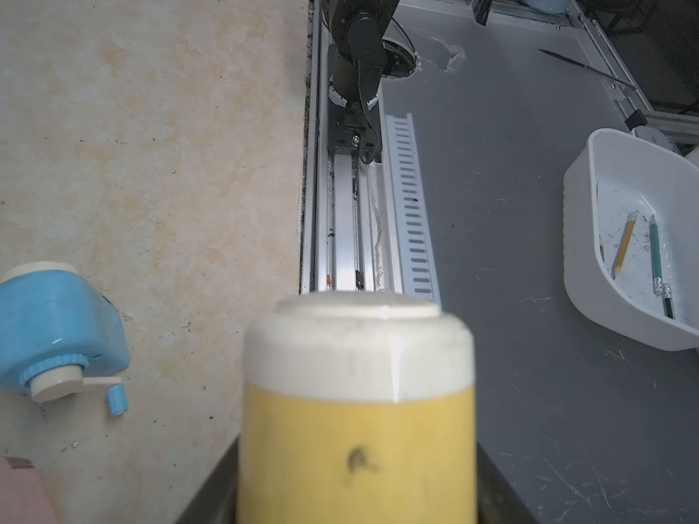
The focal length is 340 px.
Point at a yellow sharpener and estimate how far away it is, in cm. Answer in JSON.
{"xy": [357, 437], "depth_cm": 5.3}
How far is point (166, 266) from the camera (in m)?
0.323
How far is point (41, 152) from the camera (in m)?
0.356
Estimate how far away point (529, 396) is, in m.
0.322
